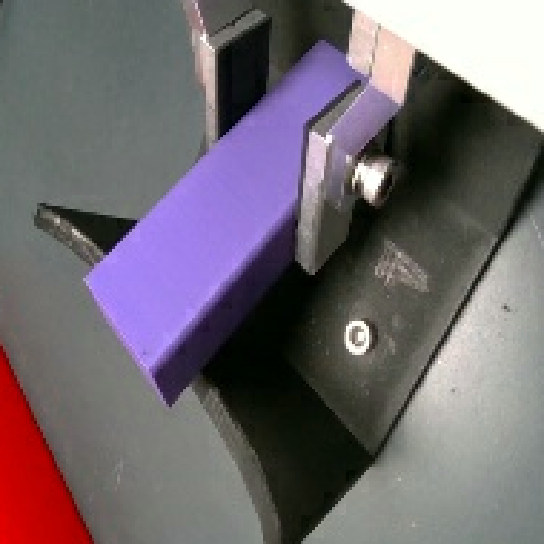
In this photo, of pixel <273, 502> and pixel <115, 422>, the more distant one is pixel <115, 422>.
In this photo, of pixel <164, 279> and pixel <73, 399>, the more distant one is pixel <73, 399>.
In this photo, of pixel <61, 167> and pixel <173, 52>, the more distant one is pixel <61, 167>.
